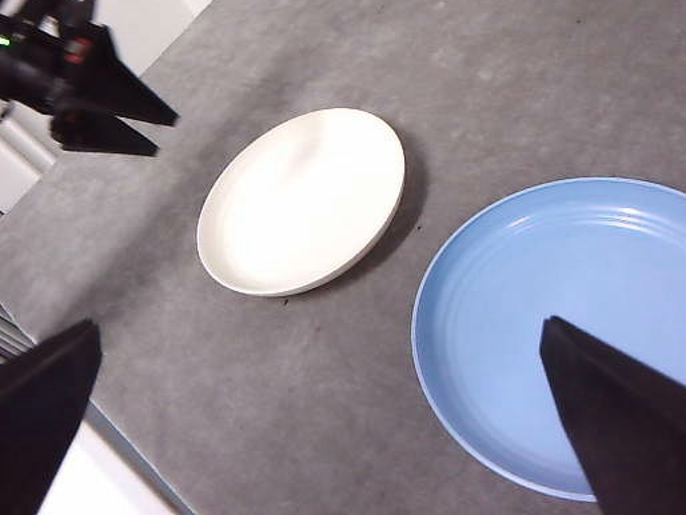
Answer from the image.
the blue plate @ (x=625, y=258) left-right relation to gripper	Right
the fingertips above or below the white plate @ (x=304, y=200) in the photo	Below
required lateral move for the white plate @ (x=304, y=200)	Left
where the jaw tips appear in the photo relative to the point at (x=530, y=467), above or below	Above
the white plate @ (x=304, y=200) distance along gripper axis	39.6 centimeters
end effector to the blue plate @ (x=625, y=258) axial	22.9 centimeters
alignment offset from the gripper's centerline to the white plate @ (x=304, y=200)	Left by 1.4 centimeters, down by 13.0 centimeters
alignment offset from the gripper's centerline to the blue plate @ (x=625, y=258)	Right by 18.8 centimeters, down by 10.1 centimeters
